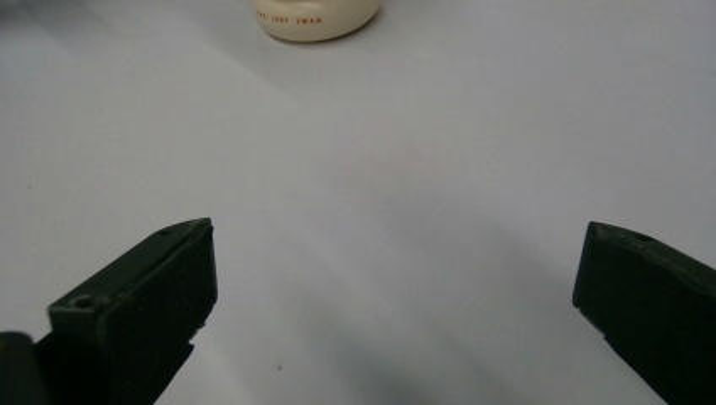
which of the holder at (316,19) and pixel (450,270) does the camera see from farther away holder at (316,19)
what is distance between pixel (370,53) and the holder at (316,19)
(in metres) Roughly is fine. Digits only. 0.04
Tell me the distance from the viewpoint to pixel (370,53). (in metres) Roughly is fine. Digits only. 0.26
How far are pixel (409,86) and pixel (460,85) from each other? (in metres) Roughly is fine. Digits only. 0.03
